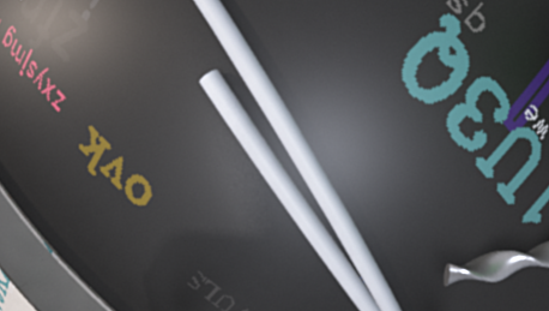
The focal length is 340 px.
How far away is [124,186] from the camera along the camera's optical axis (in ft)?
0.258

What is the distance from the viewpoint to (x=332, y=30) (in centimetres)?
6.6

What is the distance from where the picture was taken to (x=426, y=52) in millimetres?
63

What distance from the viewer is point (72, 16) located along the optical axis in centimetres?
7.3

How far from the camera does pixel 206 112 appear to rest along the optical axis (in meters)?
0.072

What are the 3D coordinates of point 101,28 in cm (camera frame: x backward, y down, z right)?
(-7.2, -3.2, -4.3)

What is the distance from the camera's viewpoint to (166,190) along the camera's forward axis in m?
0.077

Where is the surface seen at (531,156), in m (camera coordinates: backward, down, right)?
(-0.063, -0.001, 0.060)

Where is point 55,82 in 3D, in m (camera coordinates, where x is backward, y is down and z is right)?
(-0.077, -0.020, -0.060)

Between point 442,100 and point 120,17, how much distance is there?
3.01 inches

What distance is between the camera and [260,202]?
0.243 feet

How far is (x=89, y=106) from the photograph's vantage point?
7.6 cm

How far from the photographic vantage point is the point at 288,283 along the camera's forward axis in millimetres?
77
